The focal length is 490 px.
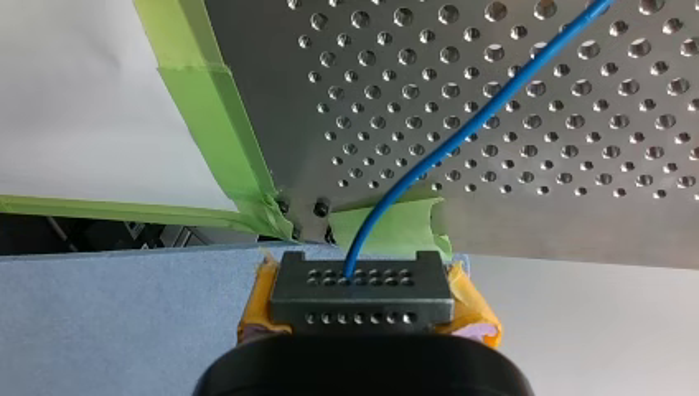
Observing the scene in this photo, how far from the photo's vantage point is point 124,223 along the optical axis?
0.830 m

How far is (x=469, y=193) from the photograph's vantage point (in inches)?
12.05

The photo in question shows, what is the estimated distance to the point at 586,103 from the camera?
0.241 metres

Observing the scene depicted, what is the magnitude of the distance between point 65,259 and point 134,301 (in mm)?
65

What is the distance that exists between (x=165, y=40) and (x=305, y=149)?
9.7cm

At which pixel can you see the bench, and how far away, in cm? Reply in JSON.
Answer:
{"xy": [577, 190], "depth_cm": 28.9}

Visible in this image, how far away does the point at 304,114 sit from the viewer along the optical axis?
11.24 inches

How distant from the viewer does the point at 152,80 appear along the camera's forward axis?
29.1 centimetres

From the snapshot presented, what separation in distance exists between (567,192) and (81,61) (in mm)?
293

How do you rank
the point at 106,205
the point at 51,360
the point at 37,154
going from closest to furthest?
the point at 37,154
the point at 106,205
the point at 51,360

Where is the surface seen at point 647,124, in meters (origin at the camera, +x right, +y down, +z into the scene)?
(0.144, -0.043, 0.243)

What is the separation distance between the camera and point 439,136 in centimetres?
27.6

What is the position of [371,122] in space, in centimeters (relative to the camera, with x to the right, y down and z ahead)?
(1.1, -5.0, 28.0)

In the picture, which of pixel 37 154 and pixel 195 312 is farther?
pixel 195 312

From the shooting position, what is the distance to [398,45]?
239mm

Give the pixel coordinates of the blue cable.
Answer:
[460,137]

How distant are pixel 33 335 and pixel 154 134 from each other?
0.280 m

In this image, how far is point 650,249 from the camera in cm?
31.1

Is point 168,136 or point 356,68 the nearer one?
point 356,68
